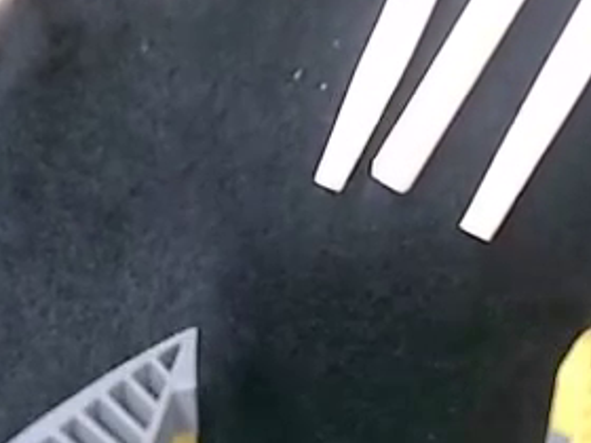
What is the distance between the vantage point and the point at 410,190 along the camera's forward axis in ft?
0.432

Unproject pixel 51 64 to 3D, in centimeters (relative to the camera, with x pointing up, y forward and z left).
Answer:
(2.2, 13.0, 3.3)

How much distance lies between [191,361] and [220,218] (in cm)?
2.2

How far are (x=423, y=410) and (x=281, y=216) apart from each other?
0.111ft

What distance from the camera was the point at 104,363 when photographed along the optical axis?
0.135 metres

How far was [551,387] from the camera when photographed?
0.135 meters

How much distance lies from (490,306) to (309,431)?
3.1 centimetres

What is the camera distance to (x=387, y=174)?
0.425ft

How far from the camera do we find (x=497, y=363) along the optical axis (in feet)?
0.441

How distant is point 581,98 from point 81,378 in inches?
3.11

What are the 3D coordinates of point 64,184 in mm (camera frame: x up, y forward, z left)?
(5, 132, 32)

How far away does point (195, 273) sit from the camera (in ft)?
0.438

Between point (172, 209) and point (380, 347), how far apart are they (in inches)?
1.37

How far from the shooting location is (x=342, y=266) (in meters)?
0.133

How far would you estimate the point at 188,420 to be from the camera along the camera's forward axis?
0.383 feet

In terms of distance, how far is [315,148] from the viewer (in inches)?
5.17

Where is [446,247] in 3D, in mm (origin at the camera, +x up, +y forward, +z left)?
(-4, 133, -21)

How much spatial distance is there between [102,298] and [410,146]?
0.048 meters
